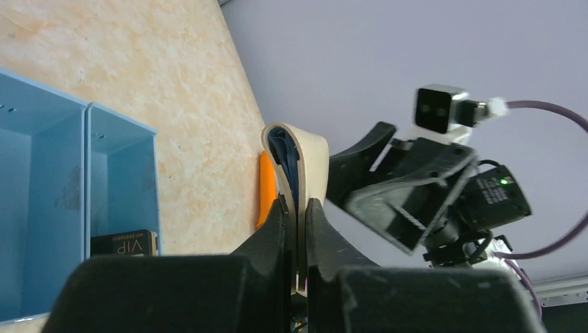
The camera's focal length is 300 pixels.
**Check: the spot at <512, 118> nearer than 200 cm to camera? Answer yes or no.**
Yes

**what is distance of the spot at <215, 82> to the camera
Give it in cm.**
Approx. 64.5 cm

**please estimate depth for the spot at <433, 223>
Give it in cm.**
Approx. 24.1 cm

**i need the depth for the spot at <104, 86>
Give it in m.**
Approx. 0.375 m

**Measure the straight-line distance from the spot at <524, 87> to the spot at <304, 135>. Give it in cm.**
Approx. 77.7 cm

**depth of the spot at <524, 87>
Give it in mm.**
Approx. 687 mm

